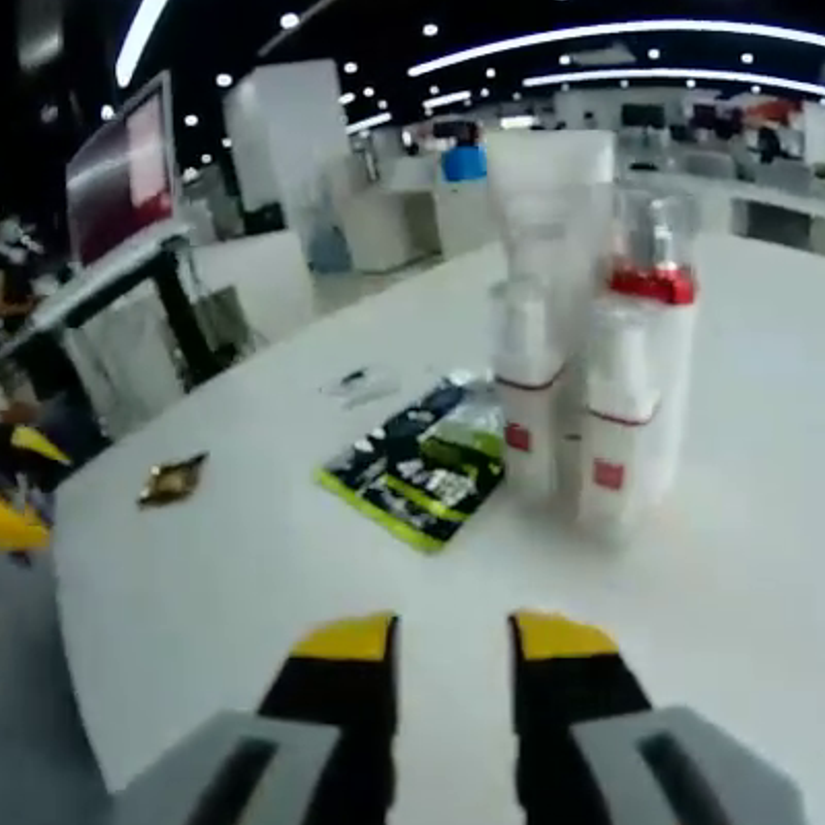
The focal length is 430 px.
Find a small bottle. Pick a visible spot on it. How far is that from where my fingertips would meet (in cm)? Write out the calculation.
Where the fingertips would meet: pixel (490, 600), depth: about 12.8 cm
Small bottle: pixel (529, 355), depth: about 18.1 cm
Forward = object depth - fingertip depth = 18.1 - 12.8 = 5.3 cm
Right of the fingertips: about 2.0 cm
Down from the fingertips: about -8.5 cm
Straight-line distance = sqrt(forward^2 + right^2 + down^2) = sqrt(5.3^2 + 2.0^2 + (-8.5)^2) = 10.2 cm
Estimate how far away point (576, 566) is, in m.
0.199
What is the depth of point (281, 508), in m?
0.267
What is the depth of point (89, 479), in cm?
33.8
